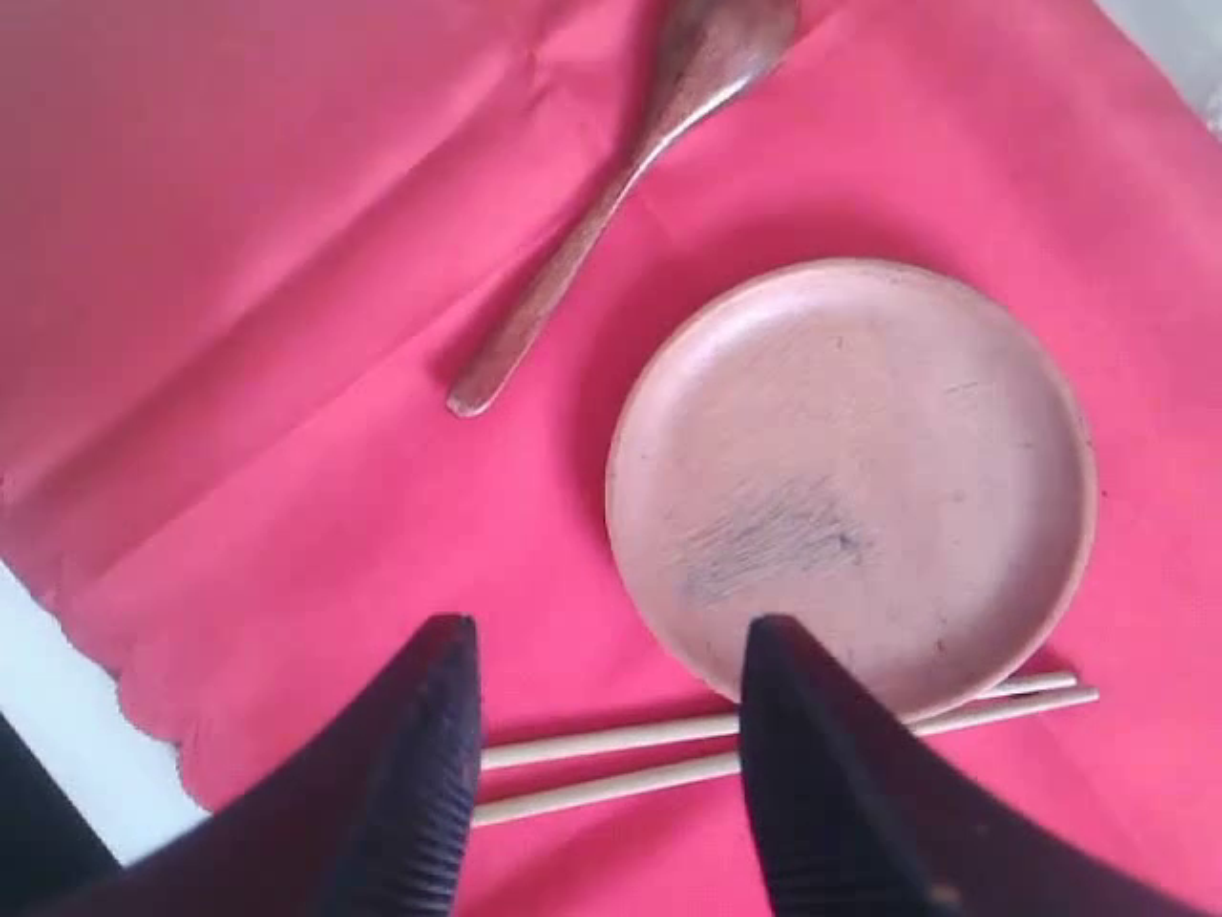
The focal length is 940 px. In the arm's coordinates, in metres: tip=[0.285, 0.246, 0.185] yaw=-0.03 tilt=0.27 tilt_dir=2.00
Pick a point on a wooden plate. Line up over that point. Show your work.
Wooden plate: at (850, 453)
Spot straight below the gripper: (672, 463)
Offset right in the picture ≈ 0.057 m
Offset up in the picture ≈ 0.005 m
Picture right, in the arm's axes = (cos(yaw), sin(yaw)) = (cos(-0.03), sin(-0.03)) = (1.000, -0.030)
Picture up, in the arm's axes = (-sin(yaw), cos(yaw)) = (0.030, 1.000)
Move = offset right × picture right + offset up × picture up = 0.057 × (1.000, -0.030) + 0.005 × (0.030, 1.000) = (0.057, 0.003) m
Goal = tip + move = (0.285, 0.246) + (0.057, 0.003) = (0.342, 0.249) m
Length of the move = √(0.057² + 0.003²) = 0.057 m
Lined up before the move (within 0.02 m)? 0.057 ≥ 0.02, so no
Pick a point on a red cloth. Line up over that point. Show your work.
Red cloth: at (277, 205)
Spot straight below the gripper: (672, 463)
Offset right in the picture ≈ -0.137 m
Offset up in the picture ≈ 0.081 m
Picture right, in the arm's axes = (cos(yaw), sin(yaw)) = (cos(-0.03), sin(-0.03)) = (1.000, -0.030)
Picture up, in the arm's axes = (-sin(yaw), cos(yaw)) = (0.030, 1.000)
Move = offset right × picture right + offset up × picture up = -0.137 × (1.000, -0.030) + 0.081 × (0.030, 1.000) = (-0.135, 0.085) m
Goal = tip + move = (0.285, 0.246) + (-0.135, 0.085) = (0.150, 0.331) m
Length of the move = √((-0.135)² + 0.085²) = 0.160 m
Lined up before the move (within 0.02 m)? 0.160 ≥ 0.02, so no
